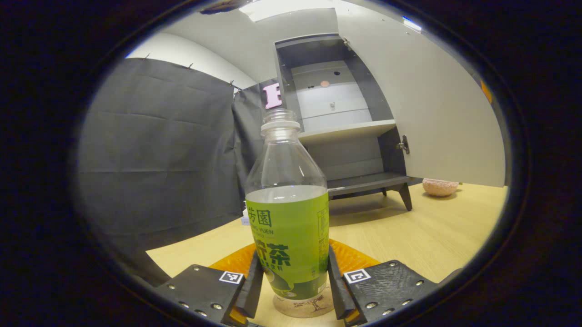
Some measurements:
| camera range to the surface at (x=267, y=133) (metres) | 0.11 |
| the surface at (x=240, y=101) distance from viewpoint (metres) | 1.30 |
| far object the surface at (x=257, y=76) vs the surface at (x=182, y=87) | surface at (x=257, y=76) |
| sensor-to-surface at (x=223, y=100) distance (metres) | 1.18 |
| the surface at (x=282, y=132) z-depth (metres) | 0.11 |
| the surface at (x=398, y=233) depth from viewpoint (metres) | 0.25 |
